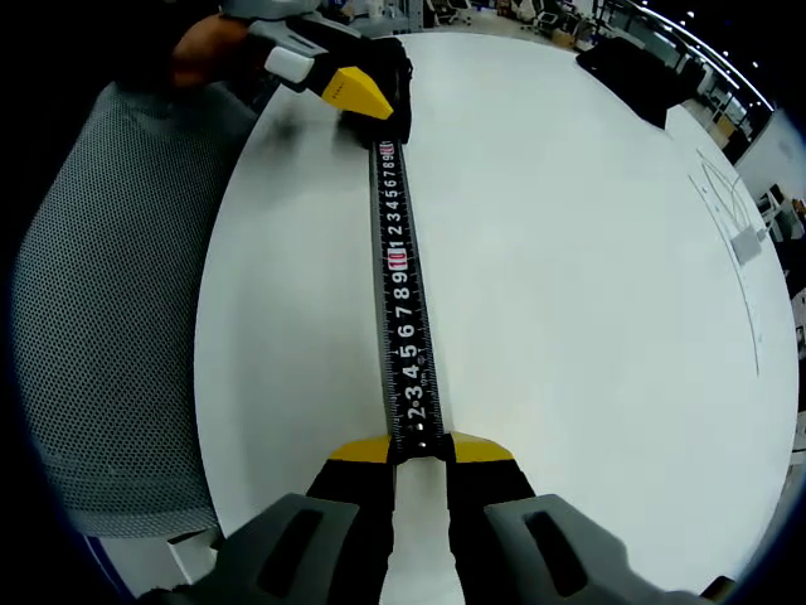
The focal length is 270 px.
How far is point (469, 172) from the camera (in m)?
0.175
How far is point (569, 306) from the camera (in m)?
0.142
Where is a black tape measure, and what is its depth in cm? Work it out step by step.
Pixel: (407, 349)
Edge pixels: (377, 303), (424, 298)
Apparent span = sqrt((424 - 377)^2 + (303 - 298)^2) = 47 px
Real span ≈ 2.4 cm
Depth = focal length * real span / apparent span = 270 * 2.4 / 47 = 13.8 cm
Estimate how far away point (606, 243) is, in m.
0.154
